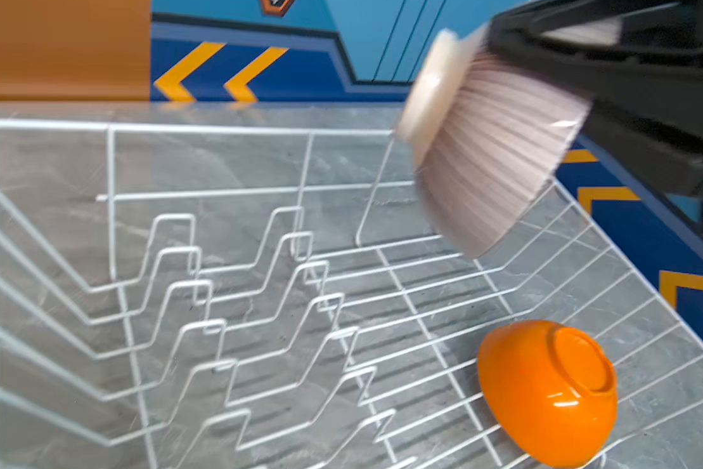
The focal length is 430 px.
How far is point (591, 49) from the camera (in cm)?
13.4
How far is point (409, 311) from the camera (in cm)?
41.0
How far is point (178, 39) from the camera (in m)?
0.465
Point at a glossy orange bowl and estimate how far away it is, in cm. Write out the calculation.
Location: (548, 380)
Opposite edges: (500, 424), (603, 352)
Span in pixels = sqrt((603 - 500)^2 + (424 - 352)^2) = 126 px
Actual span ≈ 10.1 cm
Depth = focal length * actual span / span in pixels = 430 * 10.1 / 126 = 34.5 cm
